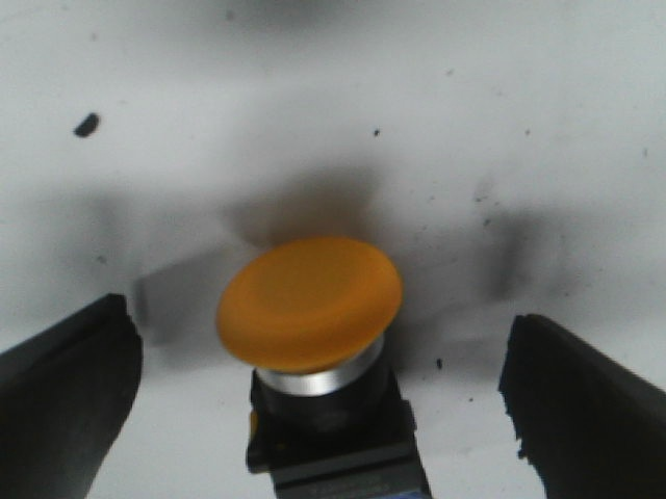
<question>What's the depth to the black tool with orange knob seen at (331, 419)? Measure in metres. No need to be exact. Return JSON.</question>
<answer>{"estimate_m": 0.10}</answer>
